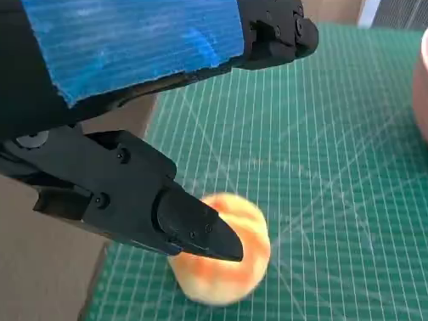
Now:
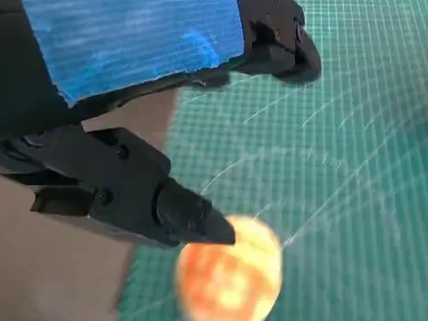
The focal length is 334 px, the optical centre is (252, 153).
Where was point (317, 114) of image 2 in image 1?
[291, 129]
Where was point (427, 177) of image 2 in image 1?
[395, 191]
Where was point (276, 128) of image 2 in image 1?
[252, 141]
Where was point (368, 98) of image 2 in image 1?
[340, 117]
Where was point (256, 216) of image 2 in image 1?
hidden
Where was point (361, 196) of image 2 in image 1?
[335, 207]
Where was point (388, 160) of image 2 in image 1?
[359, 174]
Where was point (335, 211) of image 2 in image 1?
[311, 222]
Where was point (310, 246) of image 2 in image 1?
[286, 256]
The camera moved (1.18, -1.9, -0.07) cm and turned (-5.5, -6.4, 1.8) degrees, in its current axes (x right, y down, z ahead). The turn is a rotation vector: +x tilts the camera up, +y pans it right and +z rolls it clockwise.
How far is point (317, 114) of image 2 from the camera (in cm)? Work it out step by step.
Match in image 1: (291, 129)
Lens distortion: small
Without the rotation = (291, 129) rotated by (5.5, 6.4, -1.8) degrees = (329, 94)
Shift in y = 94 - 114 = -20 px
Pixels from centre = 94 - 153 = -59 px
Depth = (focal length × move down - pixels from centre × move ahead) / shift = (334 × (-1.9) - (-59) × (-0.07)) / (-20) = (-634.6 - 4.13) / (-20) = -638.73 / (-20) = 31.9 cm
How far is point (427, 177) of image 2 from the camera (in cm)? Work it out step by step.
Match in image 1: (395, 191)
Lens distortion: small
Without the rotation = (395, 191) rotated by (5.5, 6.4, -1.8) degrees = (441, 155)
Shift in y = 155 - 177 = -22 px
Pixels from centre = 155 - 153 = 2 px
Depth = (focal length × move down - pixels from centre × move ahead) / shift = (334 × (-1.9) - 2 × (-0.07)) / (-22) = (-634.6 - (-0.14)) / (-22) = -634.46 / (-22) = 28.8 cm
